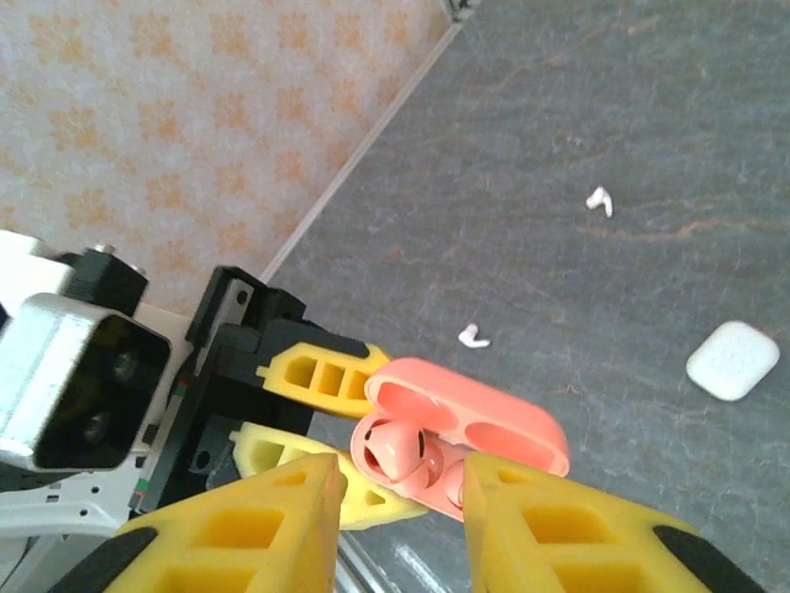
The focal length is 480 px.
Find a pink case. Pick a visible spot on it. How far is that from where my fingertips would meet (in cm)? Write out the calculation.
Where the fingertips would meet: at (401, 474), depth ≈ 9.3 cm
Pink case: at (457, 408), depth ≈ 13.2 cm
Ahead = object depth - fingertip depth = 13.2 - 9.3 = 3.9 cm
Right of the fingertips ≈ 1.5 cm
Down from the fingertips ≈ -0.4 cm
Total distance = √(ahead² + right² + down²) = √(3.9² + 1.5² + (-0.4)²) = 4.2 cm
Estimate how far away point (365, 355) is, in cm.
17.0
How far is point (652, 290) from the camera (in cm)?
43.4
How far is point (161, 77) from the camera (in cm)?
59.2
